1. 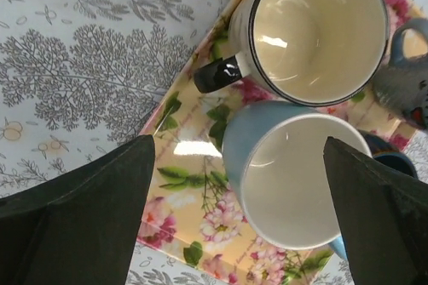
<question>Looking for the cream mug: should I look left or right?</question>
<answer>Right.</answer>
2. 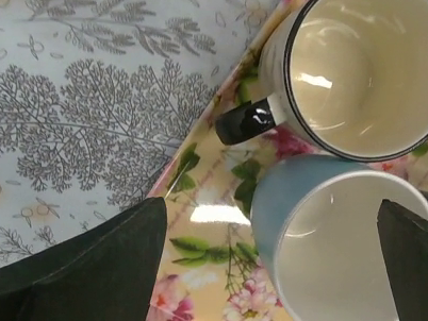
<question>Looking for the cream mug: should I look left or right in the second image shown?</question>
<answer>Right.</answer>
